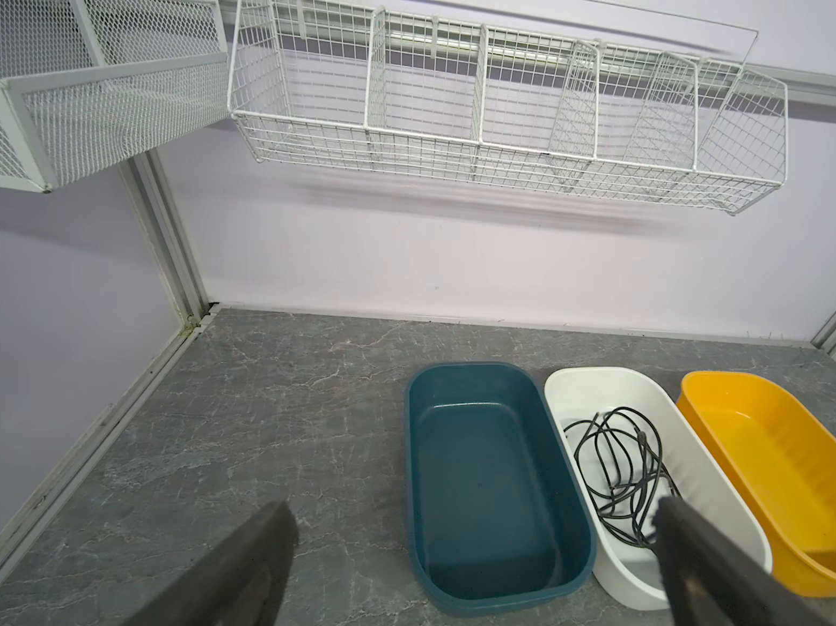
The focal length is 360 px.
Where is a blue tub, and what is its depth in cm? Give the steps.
Location: (501, 537)
Edges: (487, 363), (508, 610)
Apparent size = √((508 - 487)² + (610 - 363)²) = 248 px
True size ≈ 24.9 cm
Depth = focal length · true size / apparent size = 360 · 24.9 / 248 = 36.1 cm
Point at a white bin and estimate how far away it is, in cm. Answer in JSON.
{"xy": [584, 392], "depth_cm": 49.6}
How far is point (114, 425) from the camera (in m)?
0.426
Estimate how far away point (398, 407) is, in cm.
48.1
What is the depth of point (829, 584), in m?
0.325
